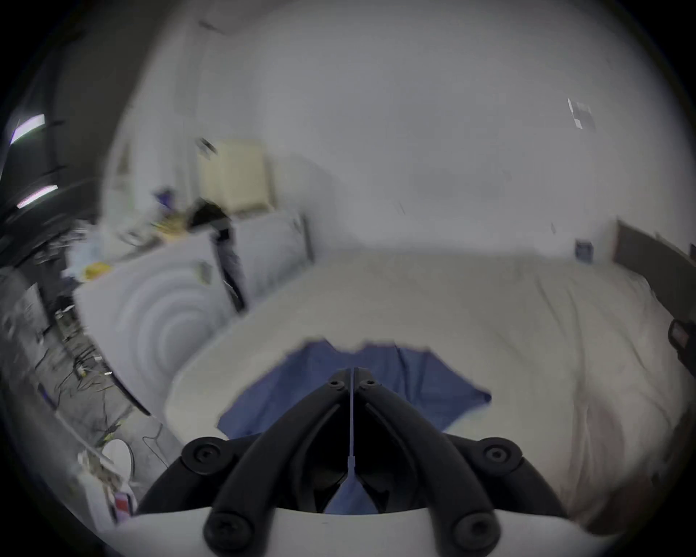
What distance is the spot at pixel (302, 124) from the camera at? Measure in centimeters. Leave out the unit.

107.1

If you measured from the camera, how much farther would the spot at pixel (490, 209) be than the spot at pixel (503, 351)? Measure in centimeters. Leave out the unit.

54.8

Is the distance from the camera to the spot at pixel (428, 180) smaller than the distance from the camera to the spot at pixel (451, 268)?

Nope.

